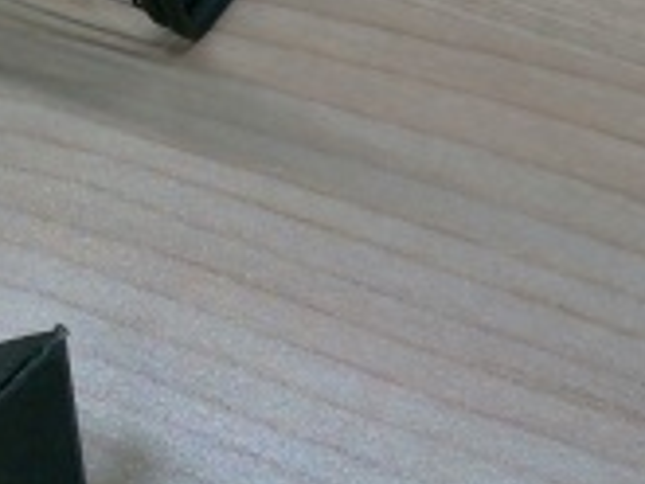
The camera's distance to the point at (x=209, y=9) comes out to 5.3 in.
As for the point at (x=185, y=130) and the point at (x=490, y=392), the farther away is the point at (x=185, y=130).
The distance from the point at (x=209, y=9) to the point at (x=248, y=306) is 2.0 in.
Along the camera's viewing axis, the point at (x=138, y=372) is 4.2 in out.
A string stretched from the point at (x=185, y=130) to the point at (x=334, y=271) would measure 1.3 in.
